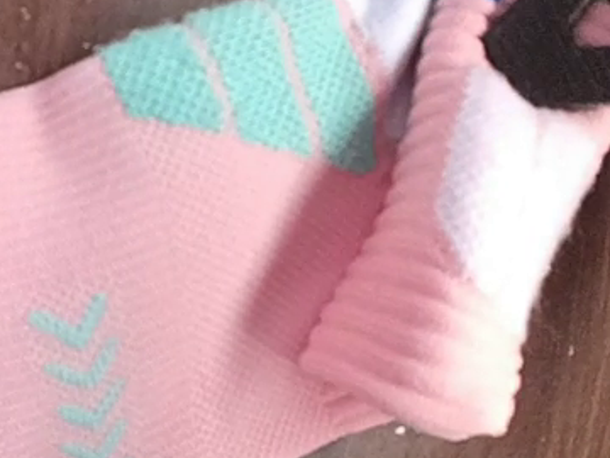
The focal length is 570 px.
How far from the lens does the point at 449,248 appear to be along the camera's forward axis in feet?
0.286

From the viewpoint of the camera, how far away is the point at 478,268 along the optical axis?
3.40 inches

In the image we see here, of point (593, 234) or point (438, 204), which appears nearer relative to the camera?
point (438, 204)

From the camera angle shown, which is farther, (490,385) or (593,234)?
(593,234)

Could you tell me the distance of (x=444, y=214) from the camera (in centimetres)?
8.8

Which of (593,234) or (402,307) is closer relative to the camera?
(402,307)

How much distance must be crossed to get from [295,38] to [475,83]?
0.032 metres

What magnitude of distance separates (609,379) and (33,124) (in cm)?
18.3

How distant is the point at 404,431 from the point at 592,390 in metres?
0.080

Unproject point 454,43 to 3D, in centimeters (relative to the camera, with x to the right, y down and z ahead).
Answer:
(2.7, -3.3, 9.7)

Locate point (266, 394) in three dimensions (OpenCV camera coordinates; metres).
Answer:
(-0.007, 0.031, 0.104)

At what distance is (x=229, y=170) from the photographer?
0.095 m

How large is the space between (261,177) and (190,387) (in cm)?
3.9

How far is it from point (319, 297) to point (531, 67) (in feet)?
0.187

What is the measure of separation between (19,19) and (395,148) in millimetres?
72

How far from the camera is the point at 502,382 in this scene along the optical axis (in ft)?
0.286

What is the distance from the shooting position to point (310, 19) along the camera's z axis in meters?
0.096

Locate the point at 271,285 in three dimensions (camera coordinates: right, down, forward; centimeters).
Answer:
(-0.6, 1.0, 10.1)

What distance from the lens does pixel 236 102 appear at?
0.304 feet

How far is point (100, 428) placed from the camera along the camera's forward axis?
3.57 inches

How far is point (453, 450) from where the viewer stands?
137mm
